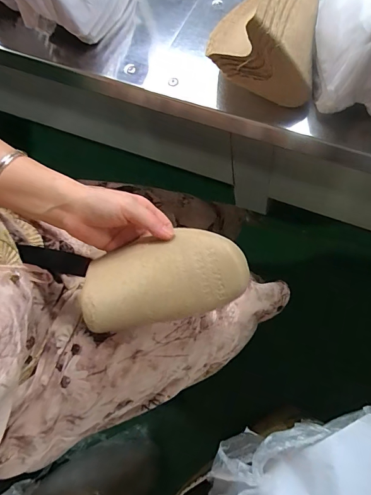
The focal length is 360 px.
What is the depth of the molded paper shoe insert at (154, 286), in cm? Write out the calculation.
Edges: (79, 299), (246, 257)
True span ≈ 18.9 cm
Span in the image = √((246 − 79)² + (299 − 257)²) = 172 px
Distance = focal length × true span ÷ span in the image = 360 × 18.9 ÷ 172 = 39.6 cm
